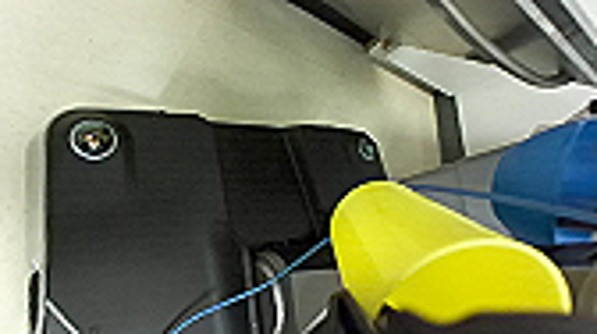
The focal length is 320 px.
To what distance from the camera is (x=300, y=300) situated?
1.234ft

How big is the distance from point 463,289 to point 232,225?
0.41 m

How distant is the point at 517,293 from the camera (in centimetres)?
13.4

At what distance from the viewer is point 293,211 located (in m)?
0.61

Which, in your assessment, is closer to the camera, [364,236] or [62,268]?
[364,236]

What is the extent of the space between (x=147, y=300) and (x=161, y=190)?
0.14 metres

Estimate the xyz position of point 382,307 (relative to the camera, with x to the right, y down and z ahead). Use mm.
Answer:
(30, 50, 115)

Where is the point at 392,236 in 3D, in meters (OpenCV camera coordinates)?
(0.044, 0.033, 0.151)

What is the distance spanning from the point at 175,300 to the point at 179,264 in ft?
0.14

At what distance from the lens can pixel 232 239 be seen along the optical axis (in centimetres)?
45.0

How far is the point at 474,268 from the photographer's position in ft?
0.47

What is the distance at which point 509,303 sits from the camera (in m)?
0.14

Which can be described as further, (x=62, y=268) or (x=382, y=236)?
(x=62, y=268)

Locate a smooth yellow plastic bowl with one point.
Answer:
[435, 257]

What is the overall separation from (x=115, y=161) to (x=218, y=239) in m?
0.18

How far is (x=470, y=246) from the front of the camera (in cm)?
13.0

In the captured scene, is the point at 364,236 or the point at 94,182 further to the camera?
the point at 94,182

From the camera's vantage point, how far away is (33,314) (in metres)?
0.38
